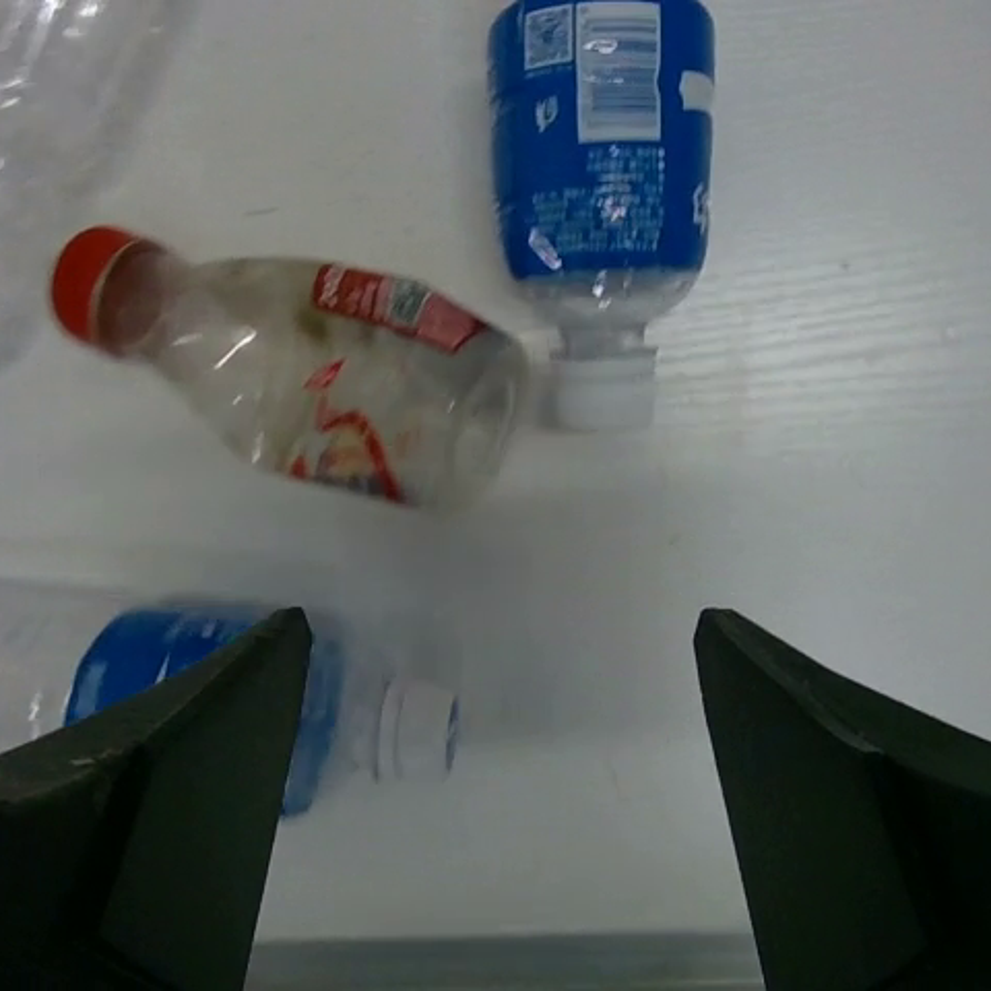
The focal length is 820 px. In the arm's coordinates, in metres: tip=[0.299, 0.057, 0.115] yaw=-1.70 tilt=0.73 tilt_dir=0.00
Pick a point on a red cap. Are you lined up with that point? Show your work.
Red cap: pixel (89, 257)
Spot straight below the gripper: (547, 521)
Gap right in the picture ~ -0.139 m
Gap up in the picture ~ 0.088 m
Picture right, in the arm's axes = (cos(yaw), sin(yaw)) = (cos(-1.70), sin(-1.70)) = (-0.129, -0.992)
Picture up, in the arm's axes = (-sin(yaw), cos(yaw)) = (0.992, -0.129)
Move = gap right * picture right + gap up * picture up = -0.139 * (-0.129, -0.992) + 0.088 * (0.992, -0.129) = (0.105, 0.127) m
Goal = tip + move = (0.299, 0.057) + (0.105, 0.127) = (0.404, 0.184) m
Distance to move = sqrt(0.105**2 + 0.127**2) = 0.165 m
Lined up (within 0.02 m)? 0.165 >= 0.02, so no
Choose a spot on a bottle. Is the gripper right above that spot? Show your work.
Bottle: pixel (341, 376)
Spot straight below the gripper: (547, 521)
Gap right in the picture ~ -0.058 m
Gap up in the picture ~ 0.049 m
Picture right, in the arm's axes = (cos(yaw), sin(yaw)) = (cos(-1.70), sin(-1.70)) = (-0.129, -0.992)
Picture up, in the arm's axes = (-sin(yaw), cos(yaw)) = (0.992, -0.129)
Move = gap right * picture right + gap up * picture up = -0.058 * (-0.129, -0.992) + 0.049 * (0.992, -0.129) = (0.056, 0.051) m
Goal = tip + move = (0.299, 0.057) + (0.056, 0.051) = (0.355, 0.108) m
Distance to move = sqrt(0.056**2 + 0.051**2) = 0.076 m
Lined up (within 0.02 m)? 0.076 >= 0.02, so no
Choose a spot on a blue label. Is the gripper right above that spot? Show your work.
Blue label: pixel (143, 649)
Spot straight below the gripper: (547, 521)
Gap right in the picture ~ -0.120 m
Gap up in the picture ~ -0.033 m
Picture right, in the arm's axes = (cos(yaw), sin(yaw)) = (cos(-1.70), sin(-1.70)) = (-0.129, -0.992)
Picture up, in the arm's axes = (-sin(yaw), cos(yaw)) = (0.992, -0.129)
Move = gap right * picture right + gap up * picture up = -0.120 * (-0.129, -0.992) + (-0.033) * (0.992, -0.129) = (-0.017, 0.123) m
Goal = tip + move = (0.299, 0.057) + (-0.017, 0.123) = (0.282, 0.180) m
Distance to move = sqrt((-0.017)**2 + 0.123**2) = 0.124 m
Lined up (within 0.02 m)? 0.124 >= 0.02, so no
